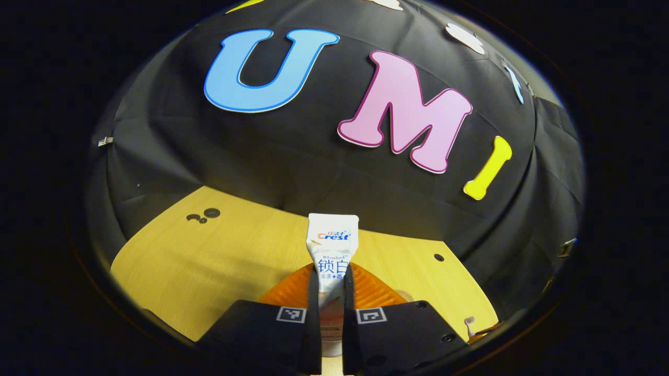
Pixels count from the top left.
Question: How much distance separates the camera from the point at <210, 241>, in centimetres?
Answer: Around 31.4 cm

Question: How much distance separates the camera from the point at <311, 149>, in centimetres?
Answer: Around 40.1 cm

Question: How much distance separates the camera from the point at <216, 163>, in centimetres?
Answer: Around 41.3 cm

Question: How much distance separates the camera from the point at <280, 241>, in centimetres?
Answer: Around 41.5 cm

